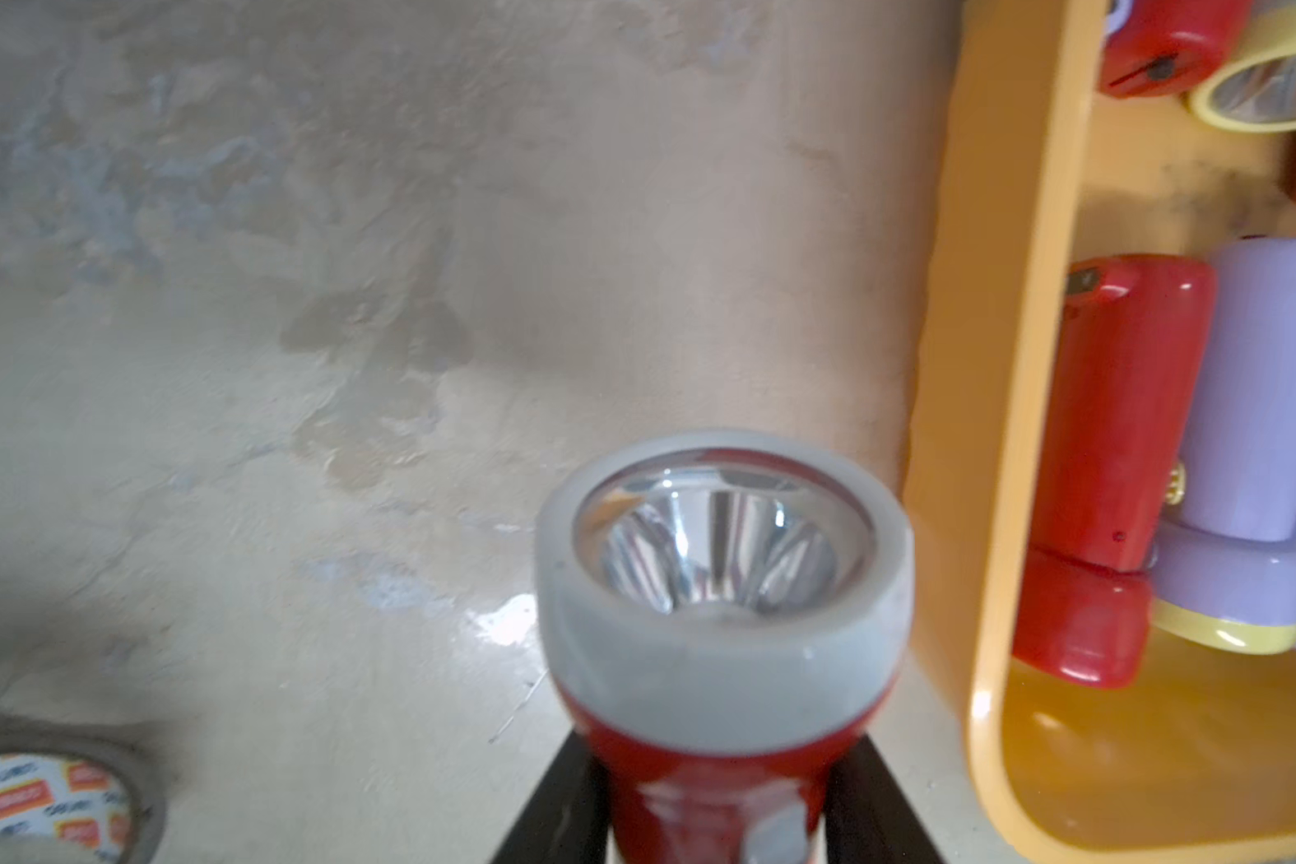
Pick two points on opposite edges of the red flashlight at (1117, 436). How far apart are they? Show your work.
Real size ≈ 12.3 cm
Edge pixels: (1078, 682), (1147, 254)
Apparent size = √((1147 − 1078)² + (682 − 254)²) = 434 px
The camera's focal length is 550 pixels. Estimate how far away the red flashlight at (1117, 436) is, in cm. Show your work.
Distance from the camera = focal length × real size / apparent size = 550 × 12.3 / 434 = 15.6 cm
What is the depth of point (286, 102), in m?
0.139
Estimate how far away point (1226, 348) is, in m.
0.175
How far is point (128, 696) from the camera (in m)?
0.157
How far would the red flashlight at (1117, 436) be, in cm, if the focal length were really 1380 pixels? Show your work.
Distance from the camera = focal length × real size / apparent size = 1380 × 12.3 / 434 = 39.1 cm
